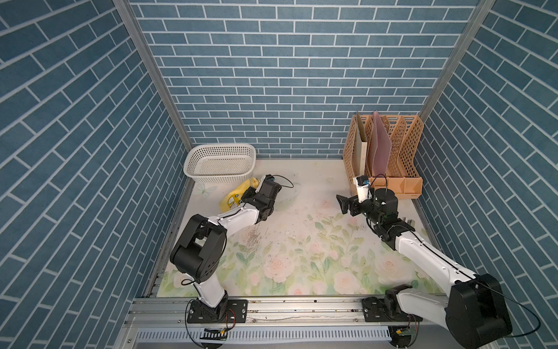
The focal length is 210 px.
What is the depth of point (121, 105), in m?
0.714
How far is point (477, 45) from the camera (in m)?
0.760
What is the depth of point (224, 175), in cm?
104.8
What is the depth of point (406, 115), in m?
1.053
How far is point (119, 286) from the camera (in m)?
0.704
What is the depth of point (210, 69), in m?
0.882
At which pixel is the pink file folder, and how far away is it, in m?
(379, 144), 0.937 m
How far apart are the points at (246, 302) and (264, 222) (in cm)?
32.3
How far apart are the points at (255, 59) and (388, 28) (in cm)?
50.6
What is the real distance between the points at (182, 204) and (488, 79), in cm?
135.0
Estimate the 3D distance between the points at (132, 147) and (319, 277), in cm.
83.8
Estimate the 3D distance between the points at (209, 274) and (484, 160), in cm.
92.2
